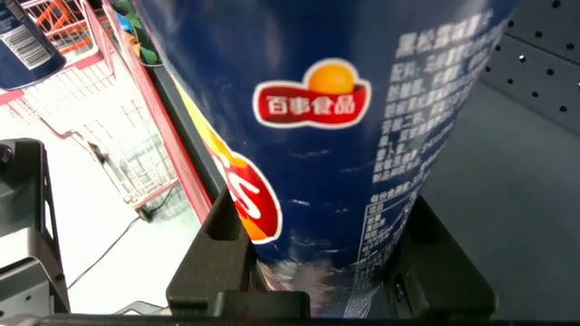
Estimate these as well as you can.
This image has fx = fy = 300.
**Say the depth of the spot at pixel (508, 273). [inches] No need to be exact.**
About 8 in.

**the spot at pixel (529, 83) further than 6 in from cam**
Yes

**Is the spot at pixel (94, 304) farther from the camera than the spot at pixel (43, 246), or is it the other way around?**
The spot at pixel (94, 304) is the more distant one.

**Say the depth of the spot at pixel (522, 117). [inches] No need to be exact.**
About 11 in.

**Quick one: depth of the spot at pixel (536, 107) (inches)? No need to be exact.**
Approximately 11 in.

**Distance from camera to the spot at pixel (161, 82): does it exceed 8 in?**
Yes

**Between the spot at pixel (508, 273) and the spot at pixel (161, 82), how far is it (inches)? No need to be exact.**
It comes to 15 in.

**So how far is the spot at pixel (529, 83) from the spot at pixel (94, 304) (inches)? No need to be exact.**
I get 55 in.

